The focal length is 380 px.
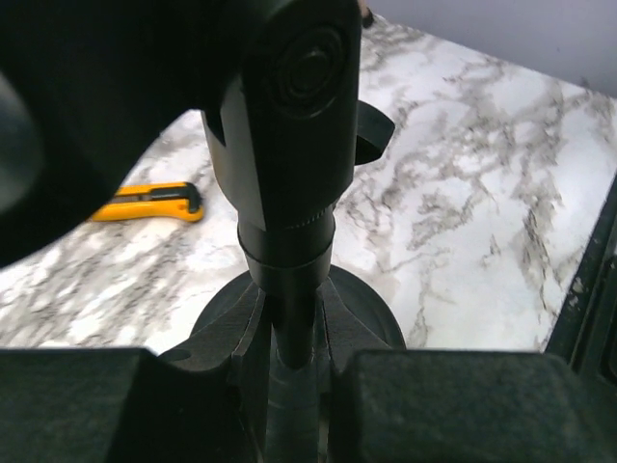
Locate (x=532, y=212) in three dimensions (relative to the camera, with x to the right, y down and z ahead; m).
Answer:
(0.195, -0.021, 0.330)

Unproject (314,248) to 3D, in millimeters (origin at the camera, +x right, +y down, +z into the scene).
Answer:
(1, 3, 89)

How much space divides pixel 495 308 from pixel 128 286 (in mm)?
272

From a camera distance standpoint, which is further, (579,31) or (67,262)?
(579,31)

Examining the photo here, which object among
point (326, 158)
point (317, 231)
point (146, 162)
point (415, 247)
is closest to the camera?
point (326, 158)

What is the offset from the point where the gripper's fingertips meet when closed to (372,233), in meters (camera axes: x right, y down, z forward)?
(0.057, -0.021, 0.165)

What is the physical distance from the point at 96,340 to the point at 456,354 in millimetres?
281

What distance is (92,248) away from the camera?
301 millimetres

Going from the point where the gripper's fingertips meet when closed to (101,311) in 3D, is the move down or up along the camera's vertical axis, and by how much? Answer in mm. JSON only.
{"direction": "down", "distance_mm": 35}

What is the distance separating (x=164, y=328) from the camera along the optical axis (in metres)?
0.262

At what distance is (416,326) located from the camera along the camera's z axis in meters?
0.266

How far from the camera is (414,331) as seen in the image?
10.41 inches

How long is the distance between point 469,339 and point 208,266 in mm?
198

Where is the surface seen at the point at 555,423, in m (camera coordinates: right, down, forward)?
(0.020, 0.015, 0.031)

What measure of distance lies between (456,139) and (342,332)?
35.1 centimetres

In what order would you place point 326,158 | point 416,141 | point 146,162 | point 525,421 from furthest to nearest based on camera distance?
point 416,141, point 146,162, point 326,158, point 525,421

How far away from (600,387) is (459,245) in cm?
13.0

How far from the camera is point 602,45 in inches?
17.72

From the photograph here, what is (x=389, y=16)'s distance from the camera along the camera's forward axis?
22.04 inches

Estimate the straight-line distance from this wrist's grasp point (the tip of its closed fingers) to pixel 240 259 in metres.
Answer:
0.155

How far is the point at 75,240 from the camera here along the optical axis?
30.5 centimetres

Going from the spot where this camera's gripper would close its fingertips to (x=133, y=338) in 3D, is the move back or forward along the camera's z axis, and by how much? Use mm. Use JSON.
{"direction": "forward", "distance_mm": 109}

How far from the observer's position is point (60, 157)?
0.132 feet

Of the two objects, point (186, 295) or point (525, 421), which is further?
point (186, 295)

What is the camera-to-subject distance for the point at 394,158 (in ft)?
1.203

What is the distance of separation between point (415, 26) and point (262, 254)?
22.62 inches
